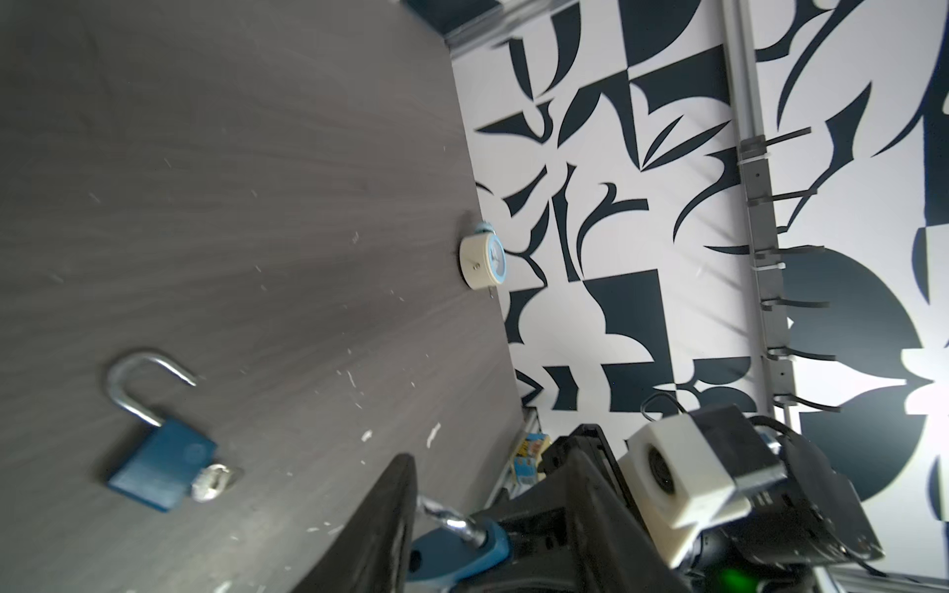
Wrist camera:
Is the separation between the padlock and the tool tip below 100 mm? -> No
